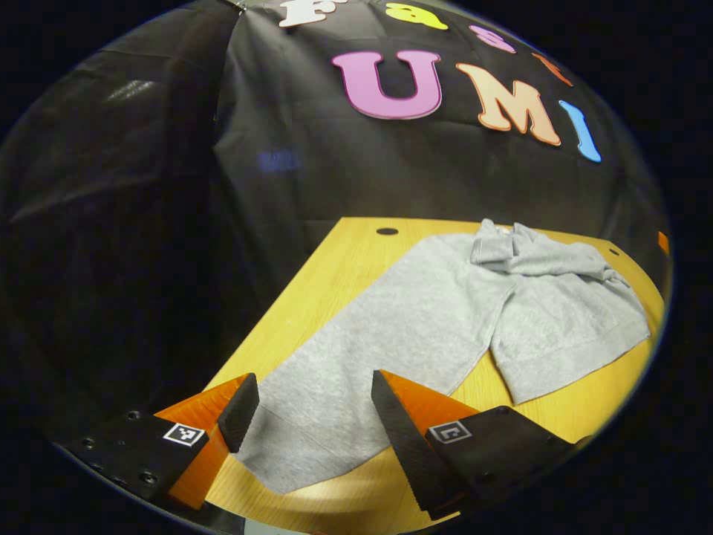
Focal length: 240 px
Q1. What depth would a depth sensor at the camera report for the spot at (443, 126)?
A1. 52.0cm

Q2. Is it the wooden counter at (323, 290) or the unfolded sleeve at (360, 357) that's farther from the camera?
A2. the wooden counter

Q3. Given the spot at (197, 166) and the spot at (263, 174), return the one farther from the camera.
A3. the spot at (263, 174)

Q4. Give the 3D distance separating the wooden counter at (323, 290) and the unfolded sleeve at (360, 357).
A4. 14.4cm

